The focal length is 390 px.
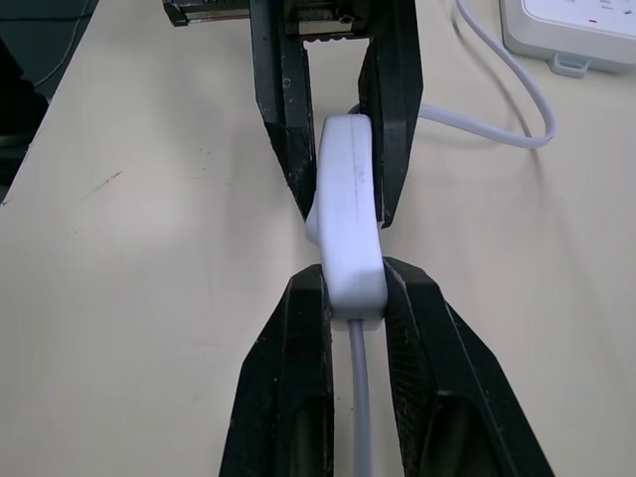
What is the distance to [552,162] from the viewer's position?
22.7 centimetres

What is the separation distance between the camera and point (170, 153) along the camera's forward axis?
0.662ft

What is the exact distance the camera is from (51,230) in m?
0.179

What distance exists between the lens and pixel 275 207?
194mm

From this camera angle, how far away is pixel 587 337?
0.183m

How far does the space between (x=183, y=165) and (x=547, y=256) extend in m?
0.192

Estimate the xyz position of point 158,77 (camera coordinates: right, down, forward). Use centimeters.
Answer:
(-8.9, -9.3, 22.4)

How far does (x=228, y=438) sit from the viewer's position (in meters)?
0.056

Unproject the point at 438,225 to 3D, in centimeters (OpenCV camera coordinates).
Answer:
(6.4, -0.7, 19.8)

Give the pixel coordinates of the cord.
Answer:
(490, 131)

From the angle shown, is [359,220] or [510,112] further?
[510,112]

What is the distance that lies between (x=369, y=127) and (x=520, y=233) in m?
0.144

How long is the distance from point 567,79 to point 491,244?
6.09 inches

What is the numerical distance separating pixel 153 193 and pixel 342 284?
0.141 m

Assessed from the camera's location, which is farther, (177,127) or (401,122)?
(177,127)

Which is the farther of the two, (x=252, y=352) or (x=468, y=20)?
(x=468, y=20)

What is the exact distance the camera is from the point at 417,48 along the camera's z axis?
4.40 inches

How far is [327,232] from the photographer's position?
88mm
